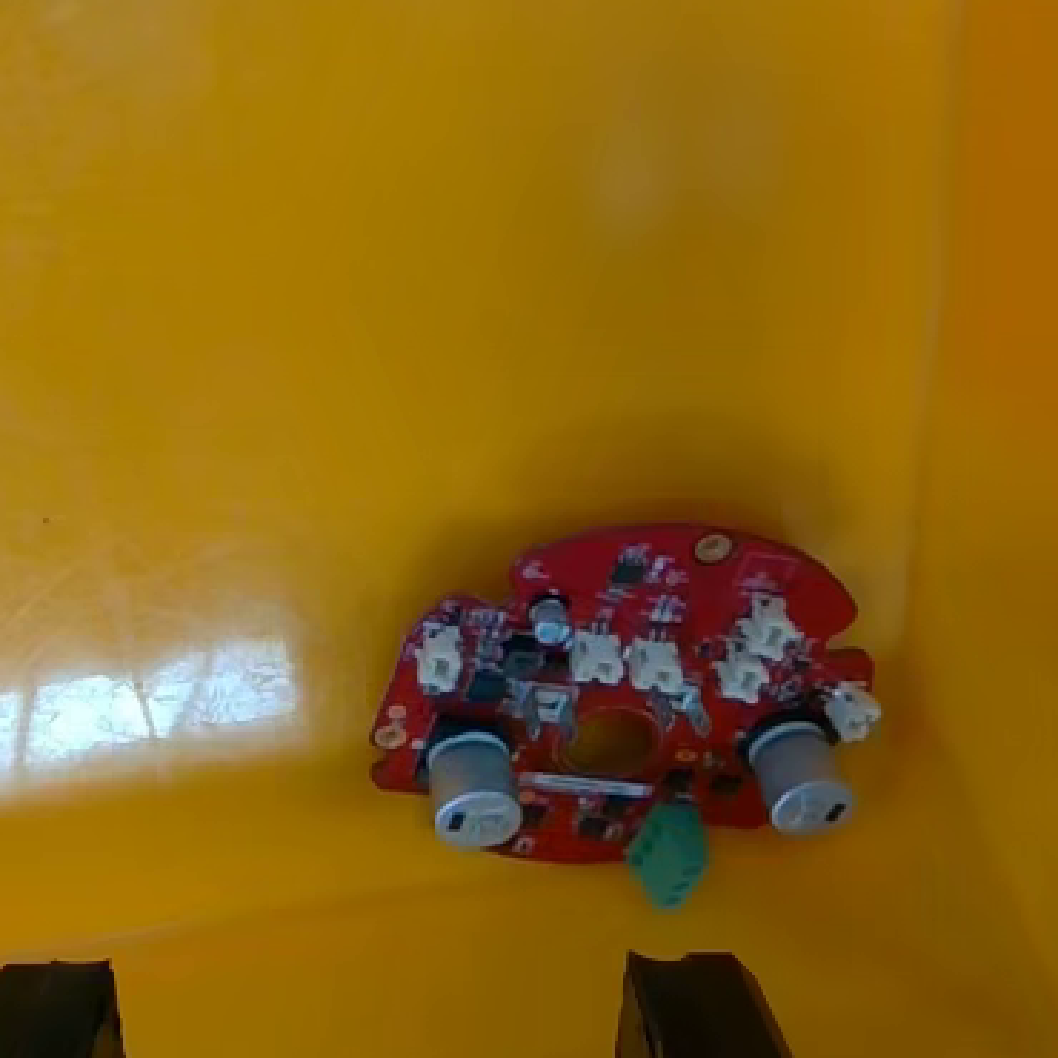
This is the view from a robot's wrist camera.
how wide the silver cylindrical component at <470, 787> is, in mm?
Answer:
14 mm
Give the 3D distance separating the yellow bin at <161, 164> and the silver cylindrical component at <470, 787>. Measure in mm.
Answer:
117 mm
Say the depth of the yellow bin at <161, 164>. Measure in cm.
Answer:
16.8 cm
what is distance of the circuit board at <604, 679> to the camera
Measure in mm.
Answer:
196 mm
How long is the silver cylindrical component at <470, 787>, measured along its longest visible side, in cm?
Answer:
2.1 cm
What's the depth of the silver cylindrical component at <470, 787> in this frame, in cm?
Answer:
19.8 cm
